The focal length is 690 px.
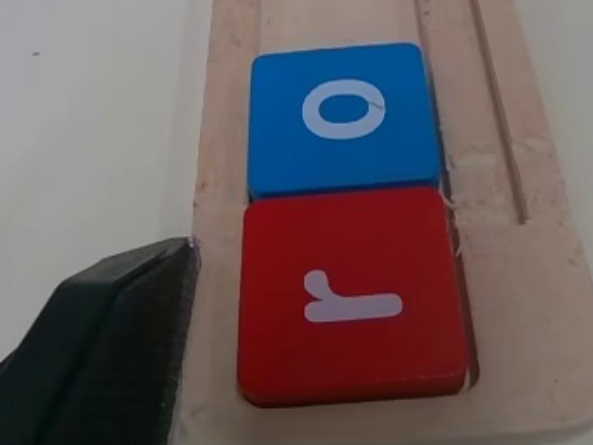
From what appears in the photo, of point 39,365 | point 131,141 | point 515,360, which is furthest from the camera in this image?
point 131,141

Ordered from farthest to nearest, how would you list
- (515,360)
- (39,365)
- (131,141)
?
(131,141) → (515,360) → (39,365)

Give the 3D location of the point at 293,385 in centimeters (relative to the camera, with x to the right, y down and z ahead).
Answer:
(0.0, 2.1, 9.1)

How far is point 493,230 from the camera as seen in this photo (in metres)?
0.105

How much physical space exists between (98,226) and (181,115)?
26 mm

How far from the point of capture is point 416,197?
4.01 inches

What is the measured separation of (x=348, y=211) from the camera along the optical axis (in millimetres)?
102

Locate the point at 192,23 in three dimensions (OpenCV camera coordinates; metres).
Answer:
(-0.022, -0.042, 0.147)

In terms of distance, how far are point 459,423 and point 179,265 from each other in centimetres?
4.4

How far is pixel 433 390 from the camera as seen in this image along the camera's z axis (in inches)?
3.56

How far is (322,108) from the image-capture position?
114 mm

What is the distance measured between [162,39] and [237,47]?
0.017 m

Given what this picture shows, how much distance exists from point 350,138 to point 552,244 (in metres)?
0.036

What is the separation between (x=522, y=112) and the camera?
4.66 inches

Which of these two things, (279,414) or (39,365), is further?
(279,414)

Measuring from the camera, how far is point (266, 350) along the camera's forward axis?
93 mm

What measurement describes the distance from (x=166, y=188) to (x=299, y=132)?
28mm

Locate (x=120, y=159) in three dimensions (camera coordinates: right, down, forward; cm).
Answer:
(-3.2, -1.2, 13.0)

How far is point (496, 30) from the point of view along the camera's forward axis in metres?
0.131

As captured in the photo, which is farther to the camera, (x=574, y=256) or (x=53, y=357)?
(x=574, y=256)

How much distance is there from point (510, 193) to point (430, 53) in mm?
36

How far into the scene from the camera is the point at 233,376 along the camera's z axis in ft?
0.325

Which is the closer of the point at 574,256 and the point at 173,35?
the point at 574,256
